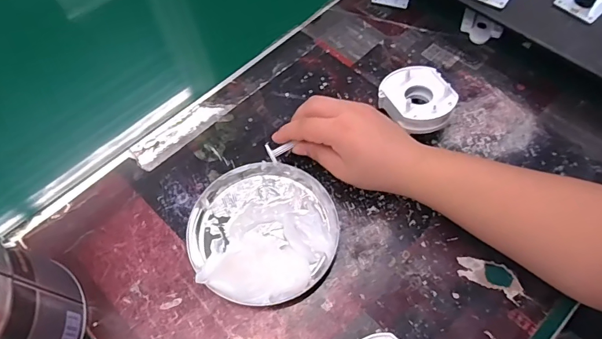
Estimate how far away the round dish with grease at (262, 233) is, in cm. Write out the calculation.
Edge pixels: (185, 233), (340, 233)
Actual size ≈ 13.3 cm
Apparent size = 340 - 185 = 155 px
Focal length ≈ 400 px
Distance = focal length * actual size / apparent size = 400 * 13.3 / 155 = 34.3 cm
